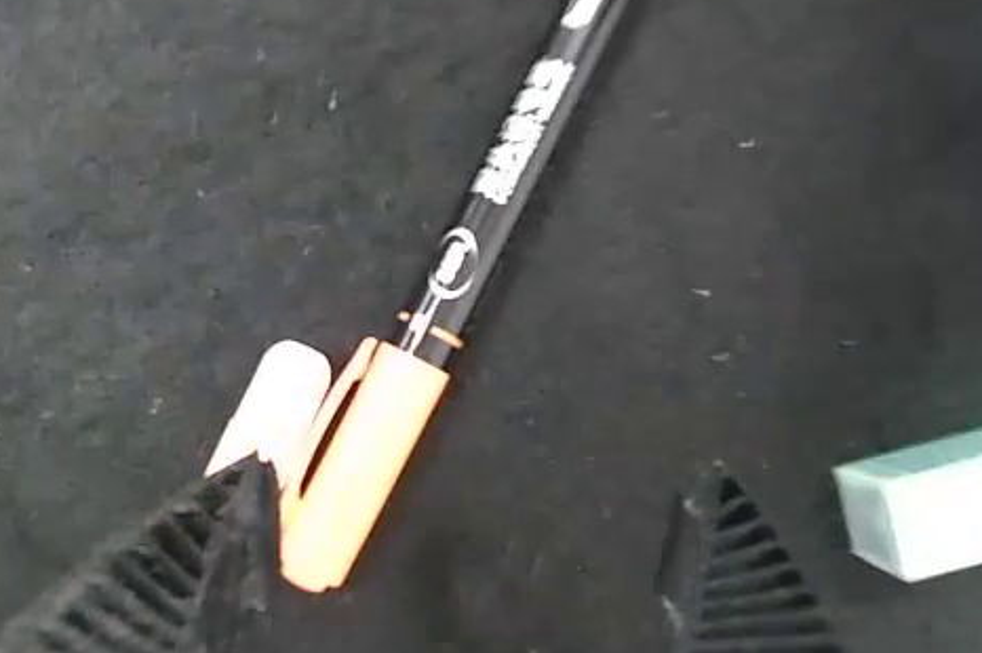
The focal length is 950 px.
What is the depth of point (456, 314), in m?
0.145
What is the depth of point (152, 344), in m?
0.146
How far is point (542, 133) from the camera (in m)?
0.144
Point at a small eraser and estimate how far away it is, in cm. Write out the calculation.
Position in the image: (936, 508)
Edges: (931, 443), (962, 568)
Apparent size = √((962 − 931)² + (568 − 443)²) = 129 px
Physical size ≈ 1.9 cm
Depth = focal length × physical size / apparent size = 950 × 1.9 / 129 = 14.0 cm
